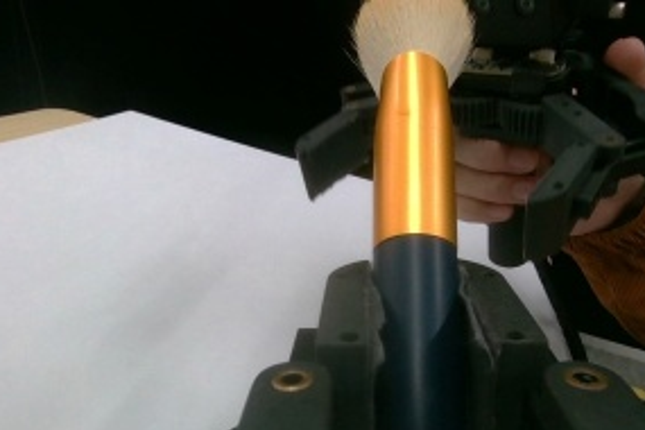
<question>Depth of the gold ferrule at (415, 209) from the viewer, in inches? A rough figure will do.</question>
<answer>Its depth is about 3 inches.</answer>
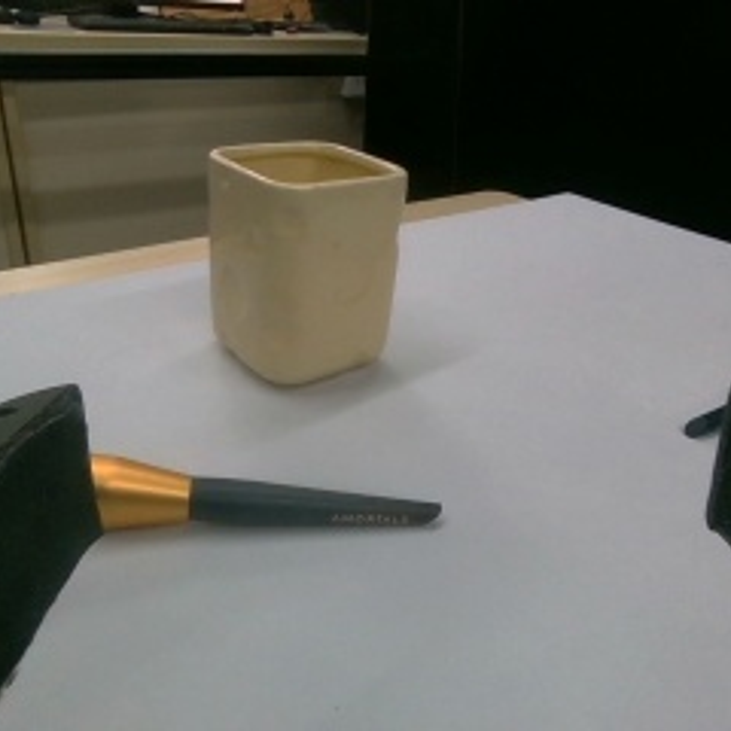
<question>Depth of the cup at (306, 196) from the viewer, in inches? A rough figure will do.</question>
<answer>Its depth is about 12 inches.</answer>
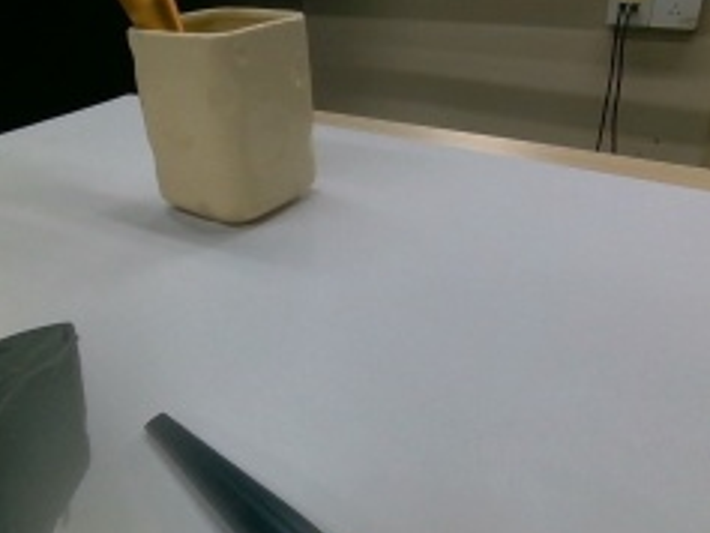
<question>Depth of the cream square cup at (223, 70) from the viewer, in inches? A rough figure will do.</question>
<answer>Its depth is about 13 inches.</answer>
